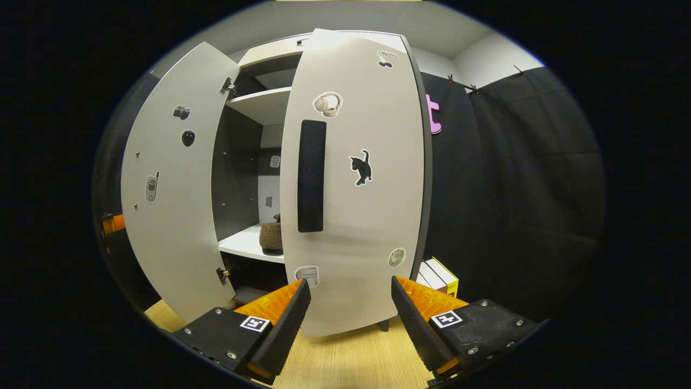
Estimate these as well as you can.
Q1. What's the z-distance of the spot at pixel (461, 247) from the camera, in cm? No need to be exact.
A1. Approx. 78 centimetres.

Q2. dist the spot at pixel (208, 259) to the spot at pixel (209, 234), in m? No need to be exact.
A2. Approx. 0.08 metres.

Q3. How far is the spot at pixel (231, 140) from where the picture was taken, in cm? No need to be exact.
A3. Approx. 41 centimetres.

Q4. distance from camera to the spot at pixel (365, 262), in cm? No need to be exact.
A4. Approx. 29 centimetres.

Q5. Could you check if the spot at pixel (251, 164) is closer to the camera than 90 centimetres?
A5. Yes.

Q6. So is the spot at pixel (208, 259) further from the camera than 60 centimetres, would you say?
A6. No.

